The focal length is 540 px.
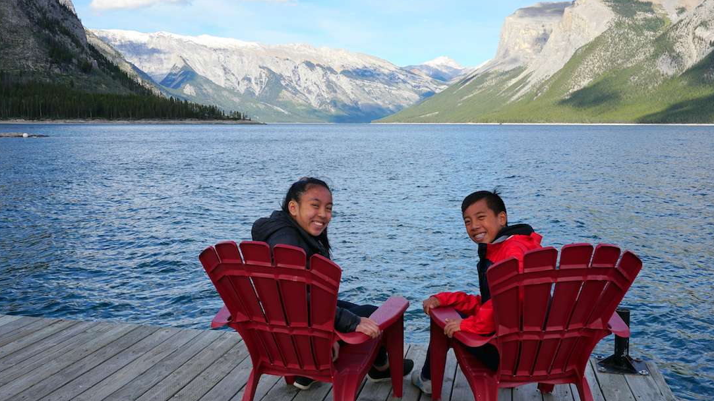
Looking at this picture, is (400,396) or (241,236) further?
(241,236)

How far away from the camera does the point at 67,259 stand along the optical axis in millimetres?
13039

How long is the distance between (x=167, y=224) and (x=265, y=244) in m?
15.6

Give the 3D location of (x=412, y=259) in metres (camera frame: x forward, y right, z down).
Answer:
(13.55, 1.40, 1.48)

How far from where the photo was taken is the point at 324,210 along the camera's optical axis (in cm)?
410

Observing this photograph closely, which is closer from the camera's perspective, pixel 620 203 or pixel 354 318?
pixel 354 318

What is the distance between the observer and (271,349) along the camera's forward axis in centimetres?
375

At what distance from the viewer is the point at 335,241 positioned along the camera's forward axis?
15.5 meters

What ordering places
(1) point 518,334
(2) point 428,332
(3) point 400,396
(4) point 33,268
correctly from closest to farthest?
1. (1) point 518,334
2. (3) point 400,396
3. (2) point 428,332
4. (4) point 33,268

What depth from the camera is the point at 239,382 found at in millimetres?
4561

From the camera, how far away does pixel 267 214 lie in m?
20.1

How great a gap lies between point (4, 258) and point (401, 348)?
1257 cm

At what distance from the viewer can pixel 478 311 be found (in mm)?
3668

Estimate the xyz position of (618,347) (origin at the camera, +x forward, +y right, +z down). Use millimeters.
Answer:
(4674, 2281, 1280)

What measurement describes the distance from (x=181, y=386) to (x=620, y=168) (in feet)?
135

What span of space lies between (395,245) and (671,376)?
8.42 metres

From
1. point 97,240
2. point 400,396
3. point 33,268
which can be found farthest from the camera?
point 97,240

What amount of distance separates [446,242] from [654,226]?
764cm

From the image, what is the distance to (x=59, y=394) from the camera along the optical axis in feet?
14.4

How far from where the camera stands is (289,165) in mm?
43211

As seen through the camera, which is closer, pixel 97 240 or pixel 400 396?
pixel 400 396

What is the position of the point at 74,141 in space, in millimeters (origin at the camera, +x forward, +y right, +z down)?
(66115, -34858, -7236)

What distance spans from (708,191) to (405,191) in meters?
14.8
